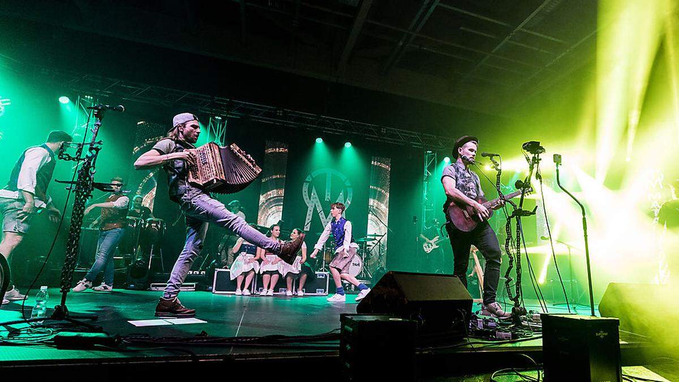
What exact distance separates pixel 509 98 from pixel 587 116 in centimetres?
225

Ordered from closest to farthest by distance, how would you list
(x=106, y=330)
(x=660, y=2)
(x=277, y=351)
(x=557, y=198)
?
(x=277, y=351) → (x=106, y=330) → (x=660, y=2) → (x=557, y=198)

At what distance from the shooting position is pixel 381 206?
1235cm

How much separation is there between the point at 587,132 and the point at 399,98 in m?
4.55

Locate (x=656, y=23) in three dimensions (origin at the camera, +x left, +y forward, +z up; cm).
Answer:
(-571, 600, 301)

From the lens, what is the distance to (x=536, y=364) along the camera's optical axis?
248cm

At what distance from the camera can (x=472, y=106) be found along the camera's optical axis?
960 cm

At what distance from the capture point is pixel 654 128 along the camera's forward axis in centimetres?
656

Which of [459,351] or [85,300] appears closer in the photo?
[459,351]

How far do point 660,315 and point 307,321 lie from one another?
335cm

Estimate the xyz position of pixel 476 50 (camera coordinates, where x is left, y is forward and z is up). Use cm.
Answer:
(-325, 793, 334)

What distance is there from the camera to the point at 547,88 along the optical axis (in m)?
8.88

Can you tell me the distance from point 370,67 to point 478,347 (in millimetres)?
7680

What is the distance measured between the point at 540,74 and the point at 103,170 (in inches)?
488

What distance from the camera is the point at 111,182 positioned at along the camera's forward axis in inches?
316

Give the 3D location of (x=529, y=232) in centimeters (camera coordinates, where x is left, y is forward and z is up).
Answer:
(-532, 934, -116)

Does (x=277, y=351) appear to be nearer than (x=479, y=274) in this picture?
Yes

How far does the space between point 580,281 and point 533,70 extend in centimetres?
542

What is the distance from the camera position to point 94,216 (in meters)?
8.54

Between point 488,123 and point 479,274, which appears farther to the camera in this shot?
point 488,123

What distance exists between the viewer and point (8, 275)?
101 inches

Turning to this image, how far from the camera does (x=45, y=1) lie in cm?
687

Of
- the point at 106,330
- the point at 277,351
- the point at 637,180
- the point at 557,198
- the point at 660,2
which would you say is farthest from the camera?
the point at 557,198
